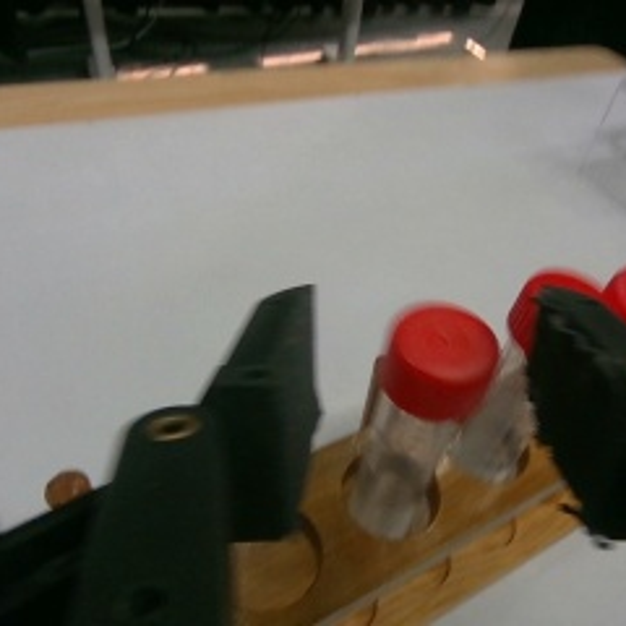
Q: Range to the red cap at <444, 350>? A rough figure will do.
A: It's about 9cm away.
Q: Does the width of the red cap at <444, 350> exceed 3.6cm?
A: no
